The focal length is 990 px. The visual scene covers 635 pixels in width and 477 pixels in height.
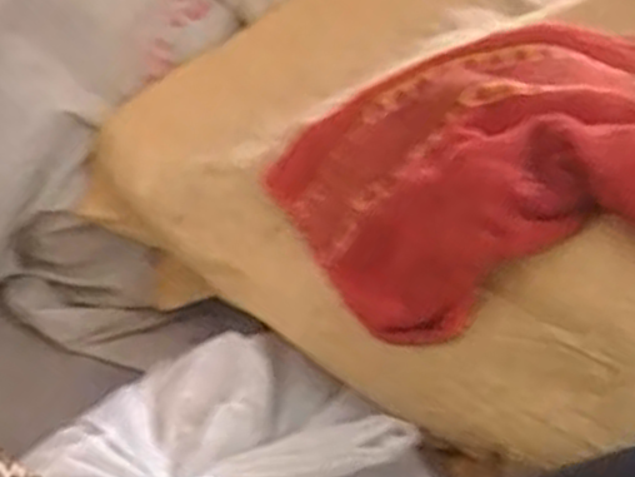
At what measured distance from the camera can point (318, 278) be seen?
660 millimetres

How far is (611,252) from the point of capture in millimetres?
523

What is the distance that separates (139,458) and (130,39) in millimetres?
401

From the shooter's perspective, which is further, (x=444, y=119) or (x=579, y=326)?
(x=444, y=119)

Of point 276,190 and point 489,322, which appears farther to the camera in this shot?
point 276,190

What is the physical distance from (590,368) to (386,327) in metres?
0.134

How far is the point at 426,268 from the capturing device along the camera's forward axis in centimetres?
57.1

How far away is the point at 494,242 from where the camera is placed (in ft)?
1.749

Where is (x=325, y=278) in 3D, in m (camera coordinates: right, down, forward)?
(0.006, 0.027, 0.657)

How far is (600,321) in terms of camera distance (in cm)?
51.9

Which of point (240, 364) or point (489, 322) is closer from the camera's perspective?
point (489, 322)

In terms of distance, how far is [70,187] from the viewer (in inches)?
35.34

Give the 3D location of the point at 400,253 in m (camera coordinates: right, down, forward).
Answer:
(0.051, 0.009, 0.596)

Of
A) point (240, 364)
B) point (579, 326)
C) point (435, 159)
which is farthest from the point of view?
point (240, 364)

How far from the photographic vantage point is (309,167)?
687 mm

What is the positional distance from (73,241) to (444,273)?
0.475 m

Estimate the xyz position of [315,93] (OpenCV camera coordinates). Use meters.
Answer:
(-0.001, -0.125, 0.859)

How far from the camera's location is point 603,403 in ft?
1.704

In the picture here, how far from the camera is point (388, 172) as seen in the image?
0.652 meters

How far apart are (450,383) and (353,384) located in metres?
0.084

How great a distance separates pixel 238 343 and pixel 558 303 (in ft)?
0.787

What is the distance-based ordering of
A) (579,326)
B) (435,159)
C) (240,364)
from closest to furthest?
(579,326) < (435,159) < (240,364)

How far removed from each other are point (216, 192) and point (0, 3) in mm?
258
